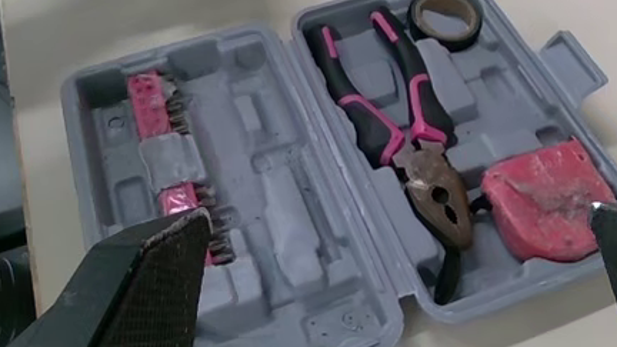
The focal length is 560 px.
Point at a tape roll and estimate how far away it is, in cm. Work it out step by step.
Position in the image: (453, 4)
Opposite edges: (411, 7), (478, 30)
Apparent span = sqrt((478 - 411)**2 + (30 - 7)**2) = 71 px
Actual span ~ 4.3 cm
Distance = focal length * actual span / apparent span = 560 * 4.3 / 71 = 33.9 cm
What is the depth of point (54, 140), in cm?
31.4
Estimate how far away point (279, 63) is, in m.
0.312
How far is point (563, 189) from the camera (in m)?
0.265
